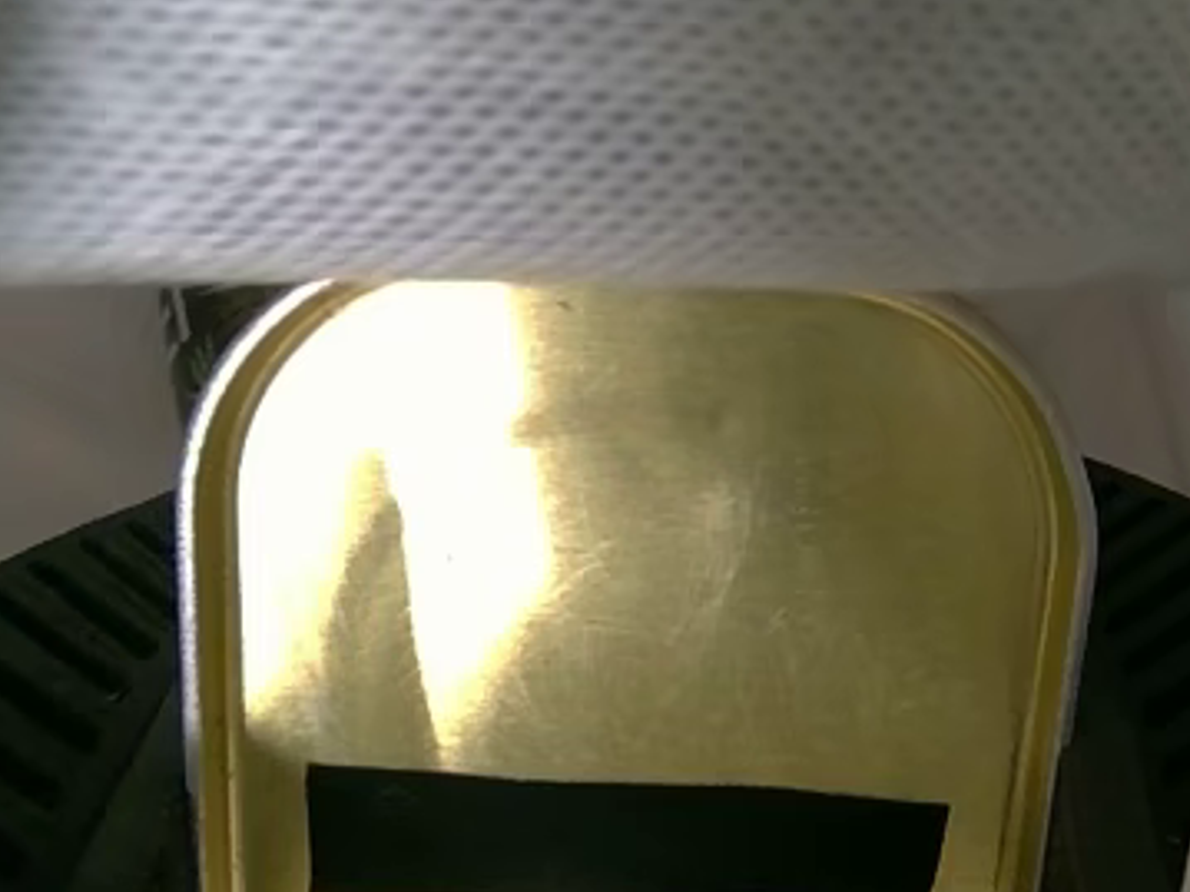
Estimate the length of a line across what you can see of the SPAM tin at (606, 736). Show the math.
Physical size ~ 5.5 cm
Opposite edges: (190, 736), (1059, 736)
Apparent size = 1059 - 190 = 869 px
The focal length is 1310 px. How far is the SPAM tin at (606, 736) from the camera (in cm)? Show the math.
Depth = focal length * physical size / apparent size = 1310 * 5.5 / 869 = 8.3 cm
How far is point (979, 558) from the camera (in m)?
0.082
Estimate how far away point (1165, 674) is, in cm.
8.4
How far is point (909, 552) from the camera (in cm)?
8.2
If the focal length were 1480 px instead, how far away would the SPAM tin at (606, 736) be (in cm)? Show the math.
Depth = focal length * physical size / apparent size = 1480 * 5.5 / 869 = 9.4 cm
